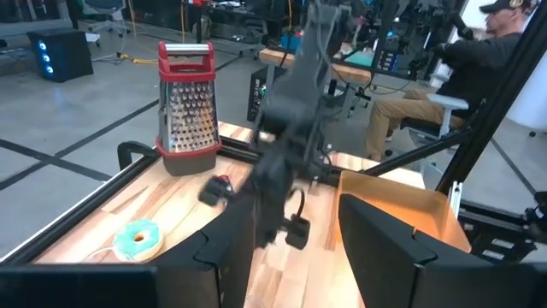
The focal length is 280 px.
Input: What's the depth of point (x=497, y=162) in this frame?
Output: Roughly 2.85 m.
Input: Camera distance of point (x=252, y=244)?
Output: Roughly 0.09 m.
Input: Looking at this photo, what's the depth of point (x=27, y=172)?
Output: Roughly 1.88 m.
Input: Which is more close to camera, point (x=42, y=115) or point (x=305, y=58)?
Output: Point (x=305, y=58).
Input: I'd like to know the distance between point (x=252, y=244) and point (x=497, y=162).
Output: Roughly 3.61 m.
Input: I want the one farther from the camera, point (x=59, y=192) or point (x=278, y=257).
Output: Point (x=59, y=192).
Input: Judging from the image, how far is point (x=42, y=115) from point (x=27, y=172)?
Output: Roughly 0.94 m.
